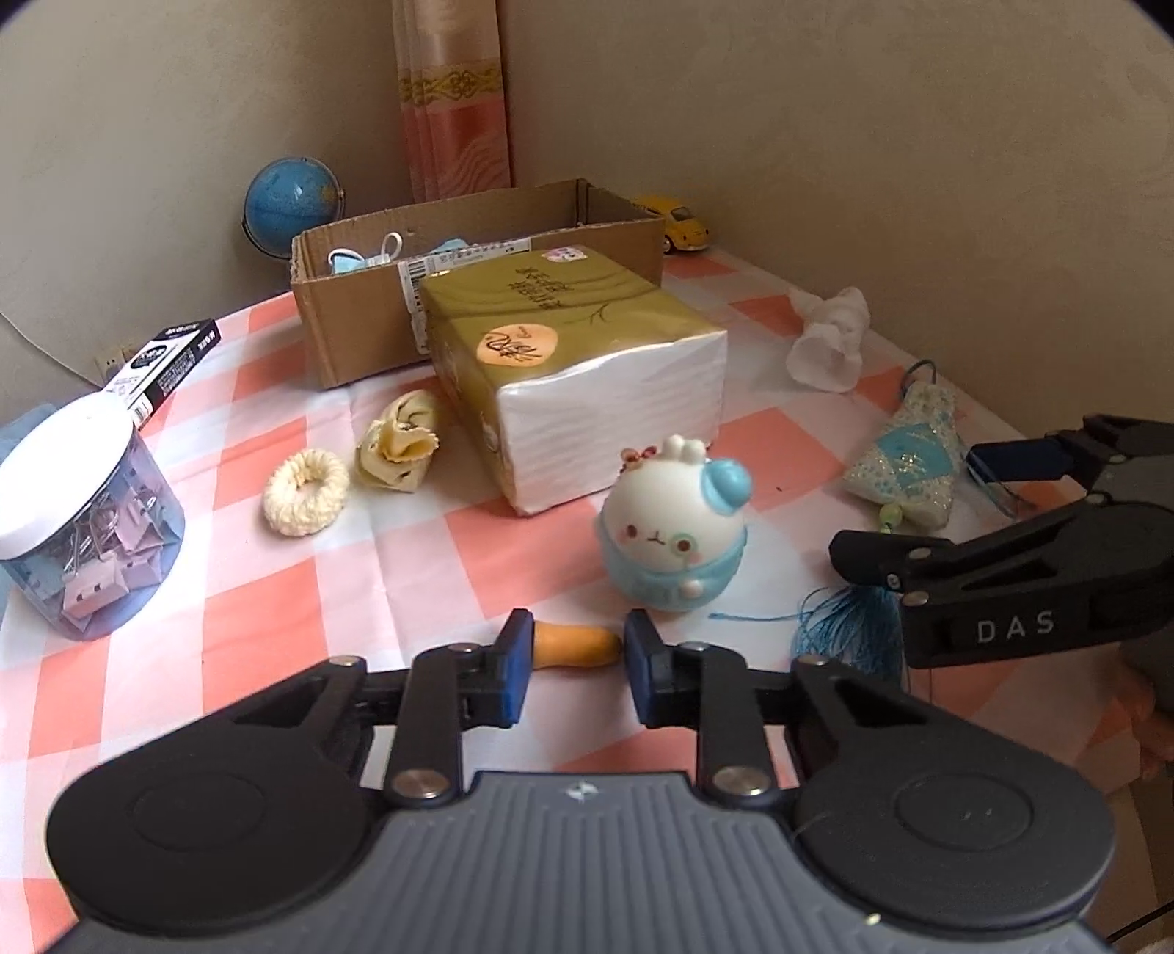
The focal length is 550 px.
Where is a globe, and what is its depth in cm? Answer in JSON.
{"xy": [294, 199], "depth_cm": 82.6}
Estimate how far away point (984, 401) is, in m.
0.269
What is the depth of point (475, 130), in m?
0.733
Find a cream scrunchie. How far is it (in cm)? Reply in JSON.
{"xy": [307, 494], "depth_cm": 21.9}
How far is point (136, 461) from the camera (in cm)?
17.9
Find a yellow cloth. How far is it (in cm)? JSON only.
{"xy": [400, 448], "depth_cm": 19.9}
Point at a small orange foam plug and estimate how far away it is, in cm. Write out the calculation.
Position in the image: (580, 644)
Endpoints: (576, 668), (579, 624)
Size in the image = sqrt((579 - 576)^2 + (668 - 624)^2) = 44 px
Real size: about 1.3 cm
Distance from the camera = focal length * real size / size in the image = 550 * 1.3 / 44 = 16.2 cm
